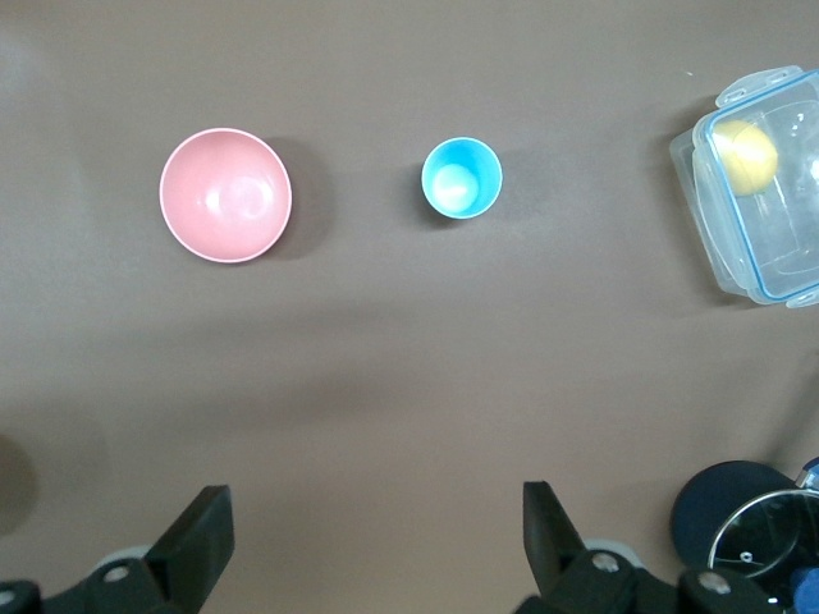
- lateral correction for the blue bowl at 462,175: right
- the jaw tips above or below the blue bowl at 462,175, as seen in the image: below
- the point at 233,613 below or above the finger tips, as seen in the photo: below
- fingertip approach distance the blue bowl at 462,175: 0.40 m
